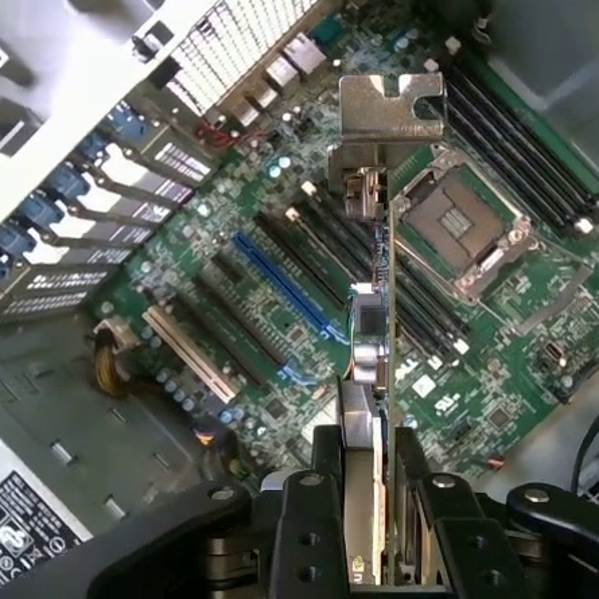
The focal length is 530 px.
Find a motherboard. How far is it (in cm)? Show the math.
Pixel: (528, 276)
Opposite edges: (222, 424), (539, 118)
Apparent size = sqrt((539 - 222)^2 + (424 - 118)^2) = 441 px
Real size: about 30.6 cm
Distance from the camera = focal length * real size / apparent size = 530 * 30.6 / 441 = 36.8 cm
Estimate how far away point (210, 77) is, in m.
0.303
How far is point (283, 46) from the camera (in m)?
0.340
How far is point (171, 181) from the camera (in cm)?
32.9
